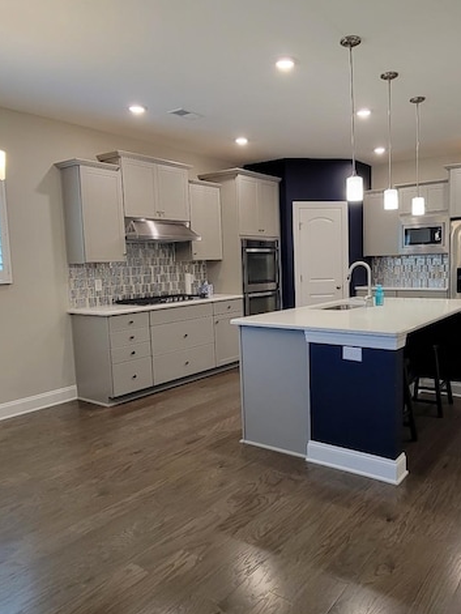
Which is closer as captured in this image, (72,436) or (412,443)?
(412,443)

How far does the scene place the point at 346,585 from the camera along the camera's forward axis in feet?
6.00

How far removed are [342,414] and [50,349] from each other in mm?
3054

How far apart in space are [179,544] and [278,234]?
472 centimetres

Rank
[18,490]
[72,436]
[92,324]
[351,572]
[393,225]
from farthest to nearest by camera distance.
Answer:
[393,225]
[92,324]
[72,436]
[18,490]
[351,572]

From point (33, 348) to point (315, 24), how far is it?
360 centimetres

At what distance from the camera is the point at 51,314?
4.71 metres

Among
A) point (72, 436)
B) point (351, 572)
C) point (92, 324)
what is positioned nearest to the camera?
point (351, 572)

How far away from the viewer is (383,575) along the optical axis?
1864 mm

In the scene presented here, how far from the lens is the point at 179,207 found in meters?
5.37

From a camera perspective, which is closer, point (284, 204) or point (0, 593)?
point (0, 593)

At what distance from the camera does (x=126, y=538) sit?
2.32 m

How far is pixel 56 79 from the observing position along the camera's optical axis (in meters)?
3.63

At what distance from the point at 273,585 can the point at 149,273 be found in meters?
4.10

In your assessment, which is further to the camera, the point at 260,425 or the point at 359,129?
the point at 359,129

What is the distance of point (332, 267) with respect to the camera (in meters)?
6.35

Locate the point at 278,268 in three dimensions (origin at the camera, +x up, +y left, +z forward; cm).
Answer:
(53, -69, 640)

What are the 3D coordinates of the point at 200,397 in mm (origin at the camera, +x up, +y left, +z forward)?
(-878, 266, 4592)

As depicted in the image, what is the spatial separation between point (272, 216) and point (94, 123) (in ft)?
8.04

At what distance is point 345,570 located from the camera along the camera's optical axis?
1.92m

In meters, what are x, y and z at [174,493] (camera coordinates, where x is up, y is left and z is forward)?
(-1.06, 0.30, 2.73)

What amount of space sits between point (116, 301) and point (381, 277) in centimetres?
374

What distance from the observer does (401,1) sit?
242cm
